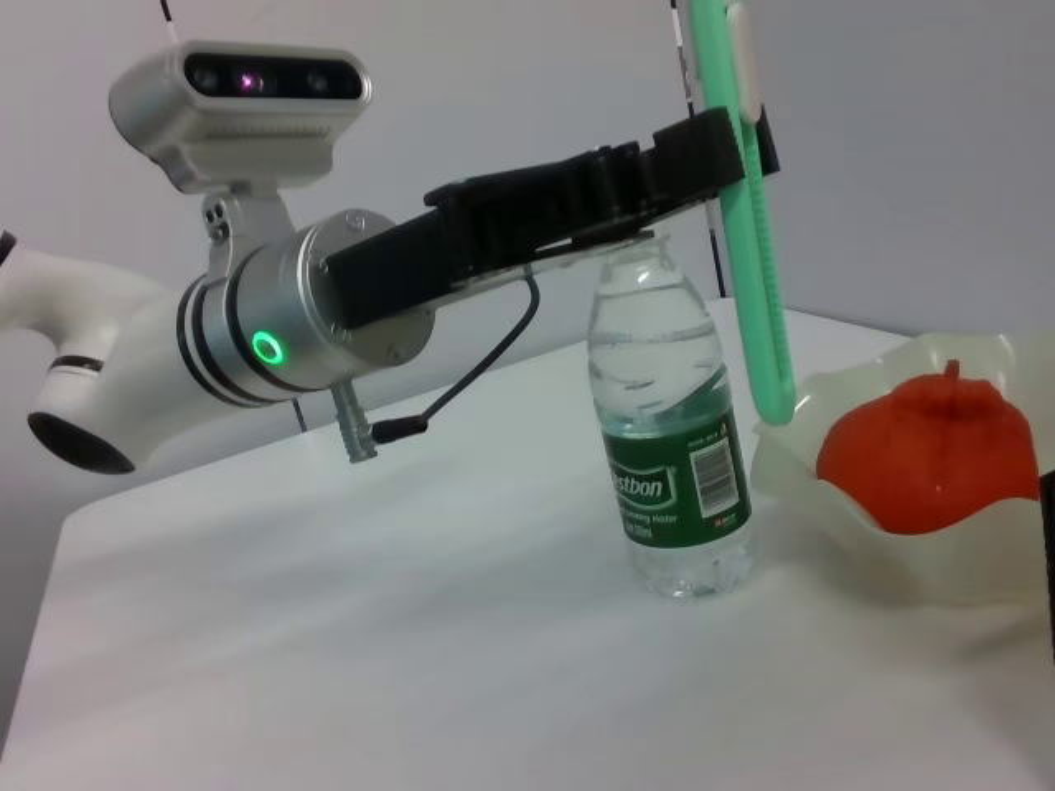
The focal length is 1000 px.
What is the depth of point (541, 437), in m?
0.707
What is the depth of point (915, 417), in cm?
43.9
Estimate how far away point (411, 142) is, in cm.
81.4
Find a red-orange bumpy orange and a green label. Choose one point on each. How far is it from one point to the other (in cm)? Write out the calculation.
Red-orange bumpy orange: at (922, 454), depth ≈ 43.0 cm
Green label: at (670, 439), depth ≈ 41.8 cm
Offset in the image plane ≈ 10.9 cm
Depth offset = 43.0 - 41.8 = 1.2 cm
Total distance = sqrt(offset in the image plane^2 + depth offset^2) = sqrt(10.9^2 + 1.2^2) = 11.0 cm
